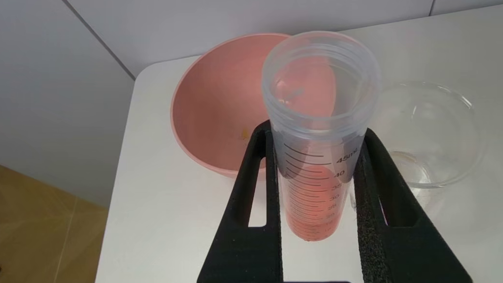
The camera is 0.29 m above the table.
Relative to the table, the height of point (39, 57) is 0.05 m.
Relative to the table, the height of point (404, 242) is 0.21 m.
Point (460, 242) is 0.00 m above the table.
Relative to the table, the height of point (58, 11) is 0.10 m.
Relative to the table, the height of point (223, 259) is 0.22 m.
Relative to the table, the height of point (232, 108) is 0.02 m.
